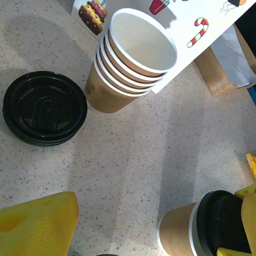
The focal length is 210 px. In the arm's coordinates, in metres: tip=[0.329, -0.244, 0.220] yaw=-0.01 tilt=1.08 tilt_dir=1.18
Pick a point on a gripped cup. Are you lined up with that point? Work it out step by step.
Gripped cup: at (191, 232)
Spot straight below the gripper: (61, 224)
Error right in the image ≈ 0.119 m
Error up in the image ≈ -0.007 m
Image right, in the arm's axes = (cos(yaw), sin(yaw)) = (cos(-0.01), sin(-0.01)) = (1.000, -0.010)
Image up, in the arm's axes = (-sin(yaw), cos(yaw)) = (0.010, 1.000)
Move = error right * image right + error up * image up = 0.119 * (1.000, -0.010) + (-0.007) * (0.010, 1.000) = (0.119, -0.008) m
Target = tip + move = (0.329, -0.244) + (0.119, -0.008) = (0.448, -0.252) m
Length of the move = sqrt(0.119^2 + (-0.008)^2) = 0.119 m
Lined up (within 0.02 m)? 0.119 >= 0.02, so no
